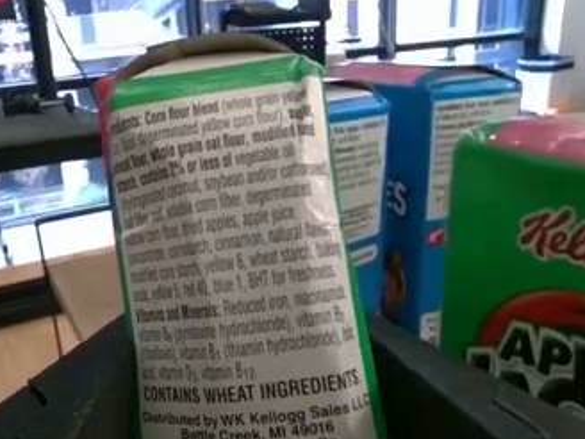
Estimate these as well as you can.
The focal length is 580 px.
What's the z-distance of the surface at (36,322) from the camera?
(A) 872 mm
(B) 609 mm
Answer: B
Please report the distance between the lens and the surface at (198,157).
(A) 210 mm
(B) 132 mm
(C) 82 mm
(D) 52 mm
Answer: C
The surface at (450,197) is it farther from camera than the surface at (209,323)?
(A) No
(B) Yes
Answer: B
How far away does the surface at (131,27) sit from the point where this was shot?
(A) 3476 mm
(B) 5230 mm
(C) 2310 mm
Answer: A
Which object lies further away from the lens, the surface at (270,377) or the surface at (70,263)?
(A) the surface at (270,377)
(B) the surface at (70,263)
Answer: B
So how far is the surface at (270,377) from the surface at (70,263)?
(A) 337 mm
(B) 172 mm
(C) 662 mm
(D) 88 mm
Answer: A
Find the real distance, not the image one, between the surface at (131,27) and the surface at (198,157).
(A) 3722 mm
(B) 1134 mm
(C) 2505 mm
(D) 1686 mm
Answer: A
